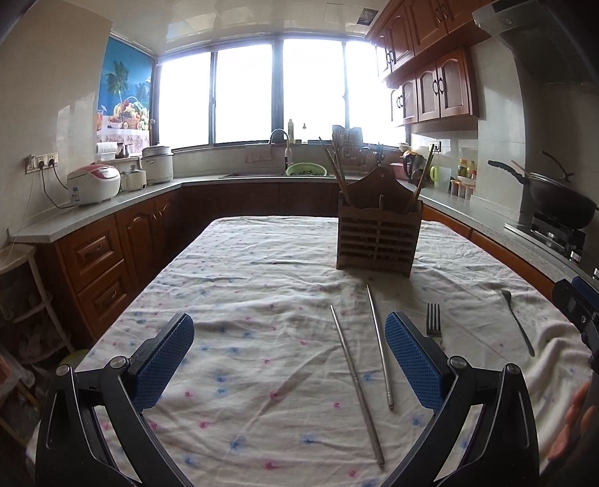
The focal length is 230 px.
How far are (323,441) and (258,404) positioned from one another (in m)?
0.067

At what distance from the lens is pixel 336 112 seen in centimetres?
199.5

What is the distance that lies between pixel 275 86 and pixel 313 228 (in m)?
1.962

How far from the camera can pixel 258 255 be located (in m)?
0.466

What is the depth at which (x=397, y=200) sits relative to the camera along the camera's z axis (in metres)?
0.410

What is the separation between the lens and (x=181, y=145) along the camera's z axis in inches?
81.36

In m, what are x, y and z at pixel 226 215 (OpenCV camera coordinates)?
(-0.507, -0.200, 1.572)

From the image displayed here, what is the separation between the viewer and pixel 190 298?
316 mm

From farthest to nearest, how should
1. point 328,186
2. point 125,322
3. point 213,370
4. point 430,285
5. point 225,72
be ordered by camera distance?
1. point 225,72
2. point 328,186
3. point 430,285
4. point 125,322
5. point 213,370

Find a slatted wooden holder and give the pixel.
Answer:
(378,236)

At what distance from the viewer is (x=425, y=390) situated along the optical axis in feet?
0.210

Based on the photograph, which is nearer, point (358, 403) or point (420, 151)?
point (358, 403)

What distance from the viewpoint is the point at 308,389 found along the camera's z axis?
187 millimetres

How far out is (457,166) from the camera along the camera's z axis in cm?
132.5

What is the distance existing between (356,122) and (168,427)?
95.39 inches

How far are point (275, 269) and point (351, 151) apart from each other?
164.6 cm

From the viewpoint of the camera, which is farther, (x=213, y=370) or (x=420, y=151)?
(x=420, y=151)

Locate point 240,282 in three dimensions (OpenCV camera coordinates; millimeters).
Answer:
(-95, 63, 366)
